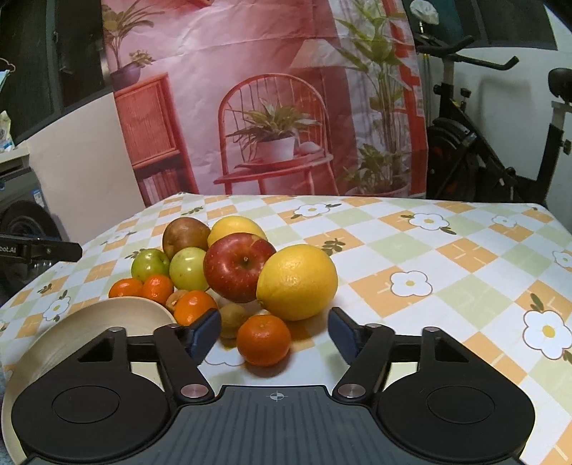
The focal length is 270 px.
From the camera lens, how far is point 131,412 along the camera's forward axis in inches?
1.75

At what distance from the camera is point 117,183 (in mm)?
1107

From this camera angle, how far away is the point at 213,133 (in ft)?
2.785

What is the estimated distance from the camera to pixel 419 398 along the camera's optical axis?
4.9 centimetres

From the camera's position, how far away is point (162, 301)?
232mm

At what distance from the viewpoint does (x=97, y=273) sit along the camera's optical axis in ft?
1.178

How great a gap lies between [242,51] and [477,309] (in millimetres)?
971

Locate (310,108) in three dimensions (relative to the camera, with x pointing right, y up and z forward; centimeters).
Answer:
(13.6, 52.1, 88.2)

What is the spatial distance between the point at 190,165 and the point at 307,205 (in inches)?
23.76

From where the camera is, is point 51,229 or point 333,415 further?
point 51,229

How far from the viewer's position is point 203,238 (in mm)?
292

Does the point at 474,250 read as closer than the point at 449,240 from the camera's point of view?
Yes

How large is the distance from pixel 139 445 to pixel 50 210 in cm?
153.8

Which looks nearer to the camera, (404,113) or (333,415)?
(333,415)

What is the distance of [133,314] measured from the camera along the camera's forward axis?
0.222 metres

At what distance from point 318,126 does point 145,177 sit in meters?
0.658

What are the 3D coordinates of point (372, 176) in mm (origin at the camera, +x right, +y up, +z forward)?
(419, 310, 1052)

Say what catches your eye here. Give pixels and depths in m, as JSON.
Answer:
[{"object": "kiwi", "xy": [232, 320], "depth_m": 0.195}, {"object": "cream bowl", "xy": [89, 322], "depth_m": 0.220}, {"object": "printed backdrop", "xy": [268, 107], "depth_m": 0.851}, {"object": "lemon", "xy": [297, 283], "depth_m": 0.182}, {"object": "red apple", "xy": [240, 267], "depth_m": 0.219}, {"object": "checked tablecloth", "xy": [411, 250], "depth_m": 0.261}]
